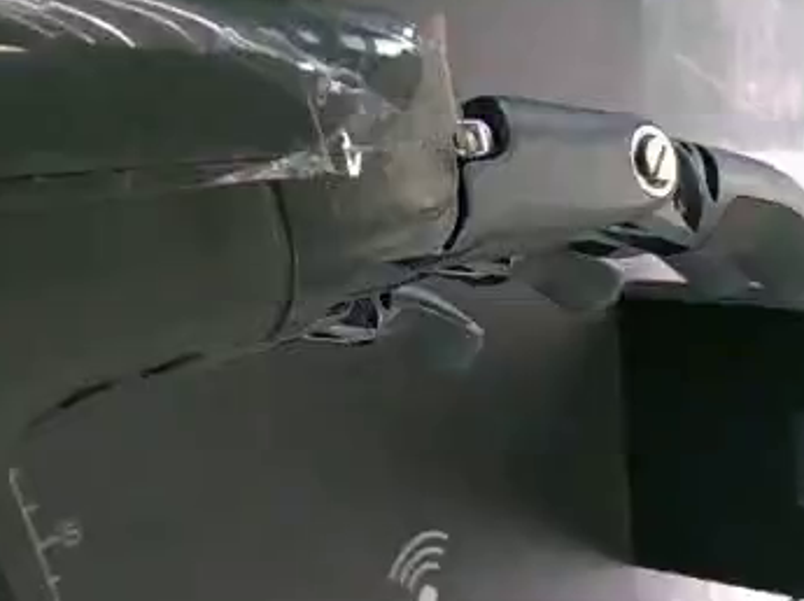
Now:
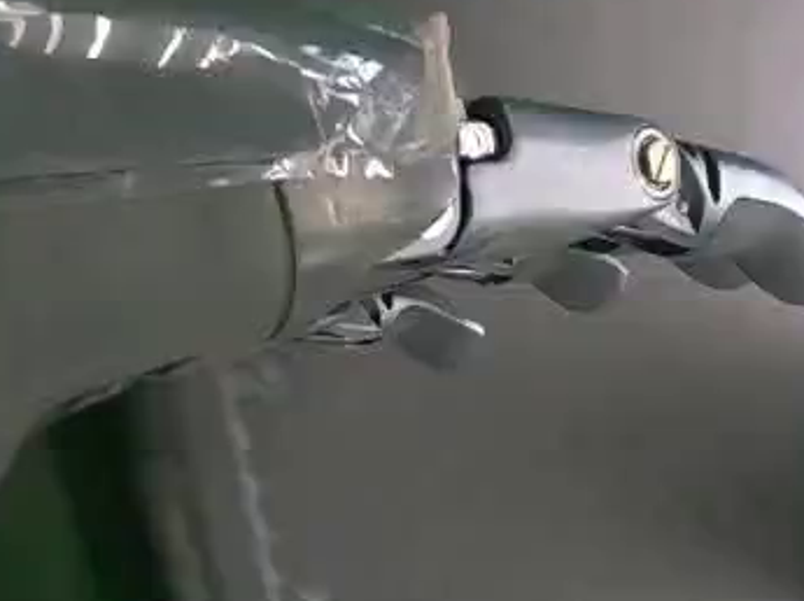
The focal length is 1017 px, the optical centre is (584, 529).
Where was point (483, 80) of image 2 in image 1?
hidden
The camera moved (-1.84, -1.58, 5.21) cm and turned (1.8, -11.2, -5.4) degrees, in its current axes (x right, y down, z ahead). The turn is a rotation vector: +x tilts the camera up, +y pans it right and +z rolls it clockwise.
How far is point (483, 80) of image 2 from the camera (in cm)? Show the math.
Same point in image 1: hidden, so can't triangulate
Depth by eye ≈ 19.3 cm
